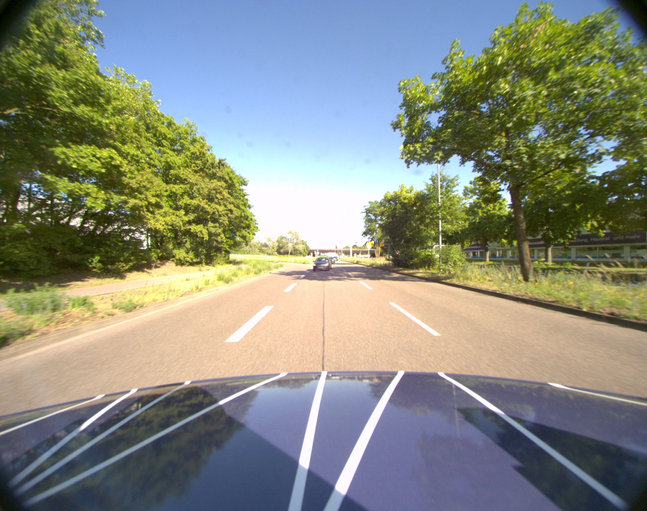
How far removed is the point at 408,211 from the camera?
19.7 meters

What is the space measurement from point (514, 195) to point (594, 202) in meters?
20.4

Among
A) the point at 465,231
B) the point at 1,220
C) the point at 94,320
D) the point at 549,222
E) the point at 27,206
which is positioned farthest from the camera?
the point at 465,231

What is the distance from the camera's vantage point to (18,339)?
399 centimetres

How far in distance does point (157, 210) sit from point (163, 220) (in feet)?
2.16

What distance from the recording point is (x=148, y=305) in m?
7.18

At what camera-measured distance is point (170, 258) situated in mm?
17351

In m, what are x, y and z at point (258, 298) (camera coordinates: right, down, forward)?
(-2.73, 1.65, 9.31)

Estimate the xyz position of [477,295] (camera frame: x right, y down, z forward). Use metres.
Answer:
(5.76, 1.41, 8.54)

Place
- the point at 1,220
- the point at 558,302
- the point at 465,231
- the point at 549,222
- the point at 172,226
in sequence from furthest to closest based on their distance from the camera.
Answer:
the point at 465,231
the point at 549,222
the point at 172,226
the point at 1,220
the point at 558,302

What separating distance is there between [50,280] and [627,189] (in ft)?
130

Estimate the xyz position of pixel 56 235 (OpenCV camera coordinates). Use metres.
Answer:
(-10.12, -0.86, 8.58)

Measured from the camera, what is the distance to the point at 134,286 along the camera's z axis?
33.1ft

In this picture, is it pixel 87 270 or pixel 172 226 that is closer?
pixel 87 270

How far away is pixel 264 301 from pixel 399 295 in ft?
17.2

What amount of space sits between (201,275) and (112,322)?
32.2 feet

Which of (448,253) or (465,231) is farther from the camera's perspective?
(465,231)

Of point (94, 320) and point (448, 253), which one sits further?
point (448, 253)

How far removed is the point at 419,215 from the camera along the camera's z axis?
59.8 feet

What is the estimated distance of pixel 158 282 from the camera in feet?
37.1

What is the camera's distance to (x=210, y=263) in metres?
22.1

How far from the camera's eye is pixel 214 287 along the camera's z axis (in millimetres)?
11327

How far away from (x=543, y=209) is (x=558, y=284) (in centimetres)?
2353
